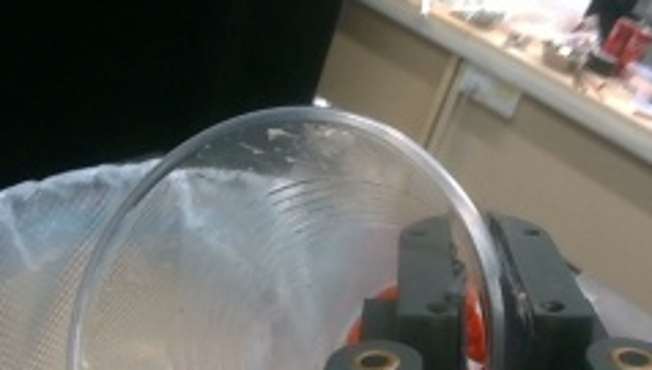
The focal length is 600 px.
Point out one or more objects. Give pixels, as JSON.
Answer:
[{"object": "clear bowl", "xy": [272, 308]}]

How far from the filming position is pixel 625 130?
4.279 feet

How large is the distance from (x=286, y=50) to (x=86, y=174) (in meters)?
1.03

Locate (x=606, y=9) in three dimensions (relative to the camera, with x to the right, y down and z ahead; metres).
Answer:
(0.847, -0.532, 1.727)

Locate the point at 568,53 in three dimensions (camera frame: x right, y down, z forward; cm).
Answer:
(63.0, -34.3, 149.6)

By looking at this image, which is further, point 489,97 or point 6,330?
point 489,97

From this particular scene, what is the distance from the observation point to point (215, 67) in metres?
1.15

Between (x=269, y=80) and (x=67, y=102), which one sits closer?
(x=67, y=102)

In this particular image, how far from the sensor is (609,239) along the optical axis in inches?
55.41

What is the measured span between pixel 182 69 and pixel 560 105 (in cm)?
85.9

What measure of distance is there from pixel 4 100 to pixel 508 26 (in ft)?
4.02

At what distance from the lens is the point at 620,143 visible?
4.331ft

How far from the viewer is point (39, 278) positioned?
0.838 feet

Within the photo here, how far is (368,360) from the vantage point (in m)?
0.07

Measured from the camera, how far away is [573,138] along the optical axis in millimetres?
1407

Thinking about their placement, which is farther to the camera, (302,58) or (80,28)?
(302,58)

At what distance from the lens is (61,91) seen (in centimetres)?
100.2

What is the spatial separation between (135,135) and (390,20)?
0.83 metres
